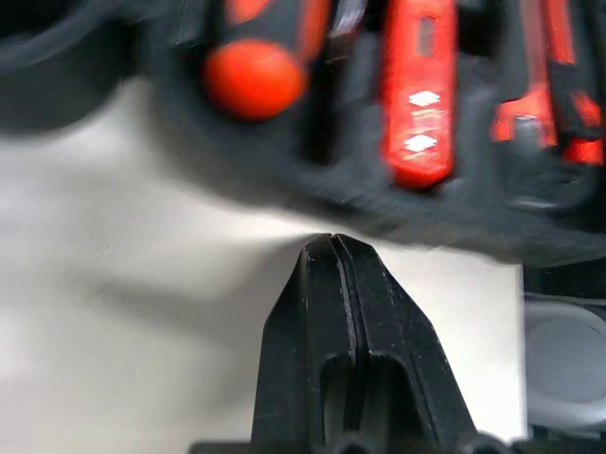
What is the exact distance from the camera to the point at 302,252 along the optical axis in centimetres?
9.4

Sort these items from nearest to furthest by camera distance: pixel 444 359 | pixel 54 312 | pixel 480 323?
pixel 444 359, pixel 54 312, pixel 480 323

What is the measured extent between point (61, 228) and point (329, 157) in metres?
0.065

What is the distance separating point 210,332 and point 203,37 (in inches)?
2.68

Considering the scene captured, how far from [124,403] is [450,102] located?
106 mm

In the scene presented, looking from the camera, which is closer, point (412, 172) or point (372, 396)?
point (372, 396)

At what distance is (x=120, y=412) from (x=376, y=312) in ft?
0.201

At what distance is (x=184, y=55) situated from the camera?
82mm

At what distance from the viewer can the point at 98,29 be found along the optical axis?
0.075m

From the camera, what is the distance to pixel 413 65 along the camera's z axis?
0.095 m

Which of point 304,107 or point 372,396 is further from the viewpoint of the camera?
point 304,107

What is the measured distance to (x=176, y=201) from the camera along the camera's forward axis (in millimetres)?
94

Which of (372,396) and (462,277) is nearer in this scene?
(372,396)

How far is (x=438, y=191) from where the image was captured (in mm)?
89

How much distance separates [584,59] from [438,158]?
75 mm

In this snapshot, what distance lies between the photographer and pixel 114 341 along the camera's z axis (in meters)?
0.085

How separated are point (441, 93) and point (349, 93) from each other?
0.024 metres

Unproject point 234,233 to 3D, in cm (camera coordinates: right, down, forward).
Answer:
(-1.7, 0.1, 9.5)

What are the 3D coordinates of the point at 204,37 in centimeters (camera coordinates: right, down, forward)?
(-2.2, -4.3, 8.4)

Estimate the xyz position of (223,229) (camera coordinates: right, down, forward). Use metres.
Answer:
(-0.020, 0.000, 0.094)

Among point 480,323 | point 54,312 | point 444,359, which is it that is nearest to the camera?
point 444,359

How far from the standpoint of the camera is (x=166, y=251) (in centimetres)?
9.1

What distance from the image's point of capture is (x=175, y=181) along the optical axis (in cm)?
9.5
